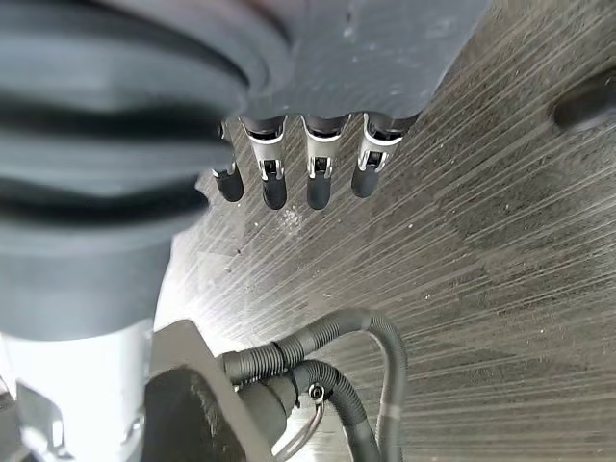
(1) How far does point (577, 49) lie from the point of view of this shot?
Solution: Approximately 40.7 centimetres.
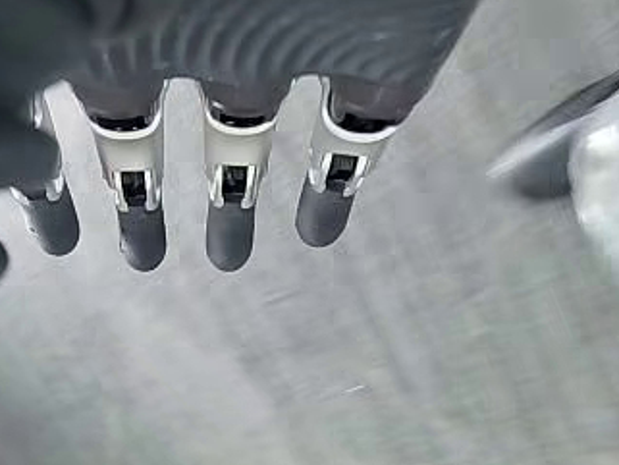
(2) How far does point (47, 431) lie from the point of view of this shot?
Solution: Approximately 108.7 centimetres.
